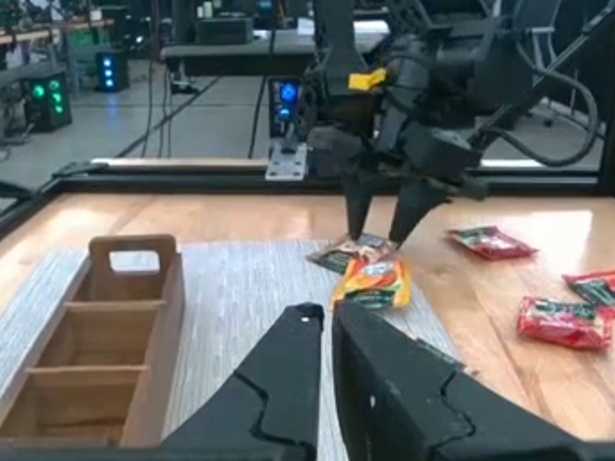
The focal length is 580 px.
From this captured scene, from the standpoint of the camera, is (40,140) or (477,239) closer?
(477,239)

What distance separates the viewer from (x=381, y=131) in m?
0.550

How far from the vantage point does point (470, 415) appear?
65mm

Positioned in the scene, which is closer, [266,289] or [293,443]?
[293,443]

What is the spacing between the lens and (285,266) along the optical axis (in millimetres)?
560

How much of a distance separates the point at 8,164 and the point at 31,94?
0.972m

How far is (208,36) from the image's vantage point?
1.243 meters

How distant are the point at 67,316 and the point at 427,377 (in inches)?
13.59

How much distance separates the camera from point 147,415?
30.7 centimetres

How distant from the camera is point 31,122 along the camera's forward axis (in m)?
4.394

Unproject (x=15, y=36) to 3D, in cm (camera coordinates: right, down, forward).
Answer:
(-207.8, -137.6, 393.4)

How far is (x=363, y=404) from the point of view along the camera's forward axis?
85 millimetres

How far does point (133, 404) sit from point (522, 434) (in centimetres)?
26.7

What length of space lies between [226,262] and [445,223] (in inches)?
10.15

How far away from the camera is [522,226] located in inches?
25.94

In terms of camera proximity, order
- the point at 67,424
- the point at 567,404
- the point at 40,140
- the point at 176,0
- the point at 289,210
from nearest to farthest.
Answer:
the point at 67,424 < the point at 567,404 < the point at 289,210 < the point at 176,0 < the point at 40,140

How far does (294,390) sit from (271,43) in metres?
1.218

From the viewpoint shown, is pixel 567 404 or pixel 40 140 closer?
pixel 567 404

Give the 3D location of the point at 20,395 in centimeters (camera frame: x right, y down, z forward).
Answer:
(-15.3, 8.8, 30.0)

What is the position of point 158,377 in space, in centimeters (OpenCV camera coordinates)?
(-9.1, 8.9, 35.0)

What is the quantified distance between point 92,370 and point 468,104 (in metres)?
0.363

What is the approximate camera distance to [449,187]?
579mm

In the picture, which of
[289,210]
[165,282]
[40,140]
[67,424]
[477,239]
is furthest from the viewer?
[40,140]
